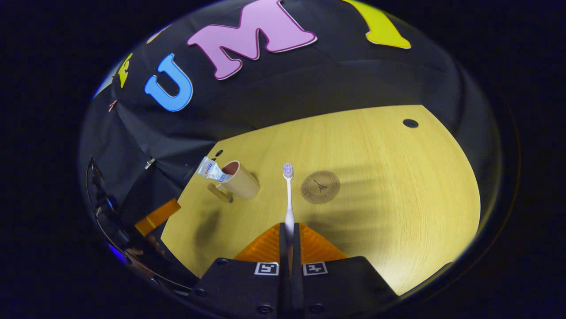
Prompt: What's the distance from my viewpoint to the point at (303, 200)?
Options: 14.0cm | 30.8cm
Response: 30.8cm

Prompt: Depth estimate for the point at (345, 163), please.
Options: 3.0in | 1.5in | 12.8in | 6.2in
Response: 12.8in

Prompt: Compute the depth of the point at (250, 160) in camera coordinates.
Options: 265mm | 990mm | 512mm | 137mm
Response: 512mm

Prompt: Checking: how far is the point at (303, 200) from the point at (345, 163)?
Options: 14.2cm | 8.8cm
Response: 14.2cm

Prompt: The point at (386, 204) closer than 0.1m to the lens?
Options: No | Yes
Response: No

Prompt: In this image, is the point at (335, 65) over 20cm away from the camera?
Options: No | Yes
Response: Yes

